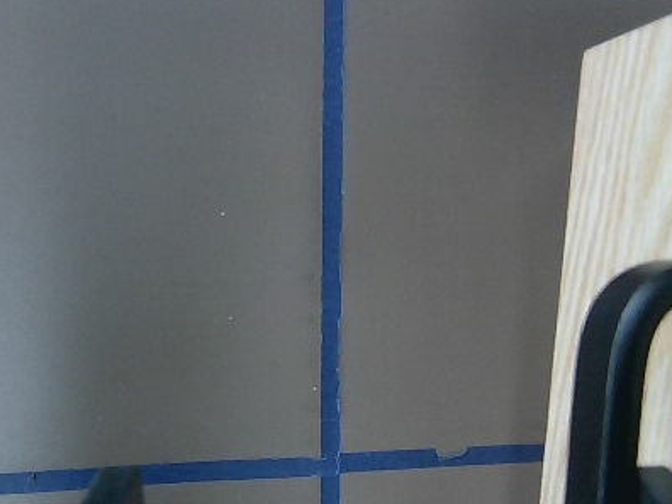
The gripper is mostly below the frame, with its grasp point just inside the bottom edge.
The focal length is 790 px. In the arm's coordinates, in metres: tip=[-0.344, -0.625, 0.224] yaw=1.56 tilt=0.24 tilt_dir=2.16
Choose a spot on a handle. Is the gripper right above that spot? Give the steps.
Handle: at (615, 452)
Going straight down, the gripper lands at: (265, 347)
Offset right in the image: about 0.034 m
Offset up in the image: about 0.013 m, ignoring height (the point only appears below the landing spot because of the viewpoint)
Image right, in the arm's axes = (cos(yaw), sin(yaw)) = (cos(1.56), sin(1.56)) = (0.011, 1.000)
Image up, in the arm's axes = (-sin(yaw), cos(yaw)) = (-1.000, 0.011)
Move = offset right * image right + offset up * image up = 0.034 * (0.011, 1.000) + 0.013 * (-1.000, 0.011) = (-0.013, 0.034) m
Goal = tip + move = (-0.344, -0.625) + (-0.013, 0.034) = (-0.357, -0.591) m
Length of the move = sqrt((-0.013)^2 + 0.034^2) = 0.036 m
Lined up (within 0.02 m)? 0.036 >= 0.02, so no
